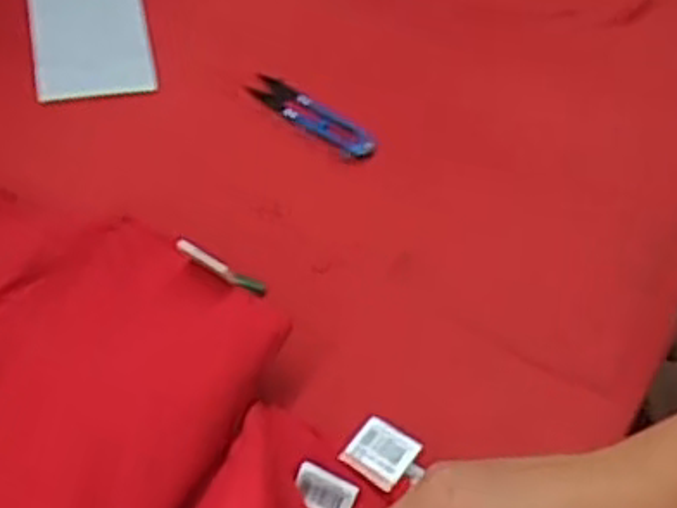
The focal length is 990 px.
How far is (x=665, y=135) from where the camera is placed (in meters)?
0.745

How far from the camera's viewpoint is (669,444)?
0.395 m

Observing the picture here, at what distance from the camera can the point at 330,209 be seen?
65.3 centimetres

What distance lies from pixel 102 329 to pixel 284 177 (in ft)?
0.602

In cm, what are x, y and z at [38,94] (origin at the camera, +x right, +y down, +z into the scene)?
(-20.7, -11.0, 68.8)

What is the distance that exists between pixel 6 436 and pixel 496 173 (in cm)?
36.4

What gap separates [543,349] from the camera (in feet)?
2.052

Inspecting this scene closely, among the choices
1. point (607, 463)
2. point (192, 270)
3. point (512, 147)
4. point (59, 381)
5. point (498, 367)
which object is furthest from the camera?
point (512, 147)

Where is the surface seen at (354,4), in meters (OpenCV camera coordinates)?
(0.013, -0.191, 0.760)

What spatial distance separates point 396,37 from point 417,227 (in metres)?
0.178

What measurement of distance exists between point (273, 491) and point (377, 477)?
57 mm

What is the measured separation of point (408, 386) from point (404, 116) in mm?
197

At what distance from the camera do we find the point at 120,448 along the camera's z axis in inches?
19.21

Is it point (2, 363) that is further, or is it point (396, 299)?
point (396, 299)

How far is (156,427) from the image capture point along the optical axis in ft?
1.626

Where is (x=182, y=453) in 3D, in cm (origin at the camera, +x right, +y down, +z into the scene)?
(-7.7, 9.8, 49.2)

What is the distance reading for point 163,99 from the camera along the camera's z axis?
68.7cm

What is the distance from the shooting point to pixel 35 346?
1.689 feet

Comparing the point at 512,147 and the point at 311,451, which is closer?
the point at 311,451

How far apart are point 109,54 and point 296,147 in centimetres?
15.4

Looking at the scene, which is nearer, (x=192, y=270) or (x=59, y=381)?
(x=59, y=381)

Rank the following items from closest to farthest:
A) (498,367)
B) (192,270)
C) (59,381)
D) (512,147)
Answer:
(59,381) → (192,270) → (498,367) → (512,147)

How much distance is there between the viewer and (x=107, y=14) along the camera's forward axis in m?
0.735
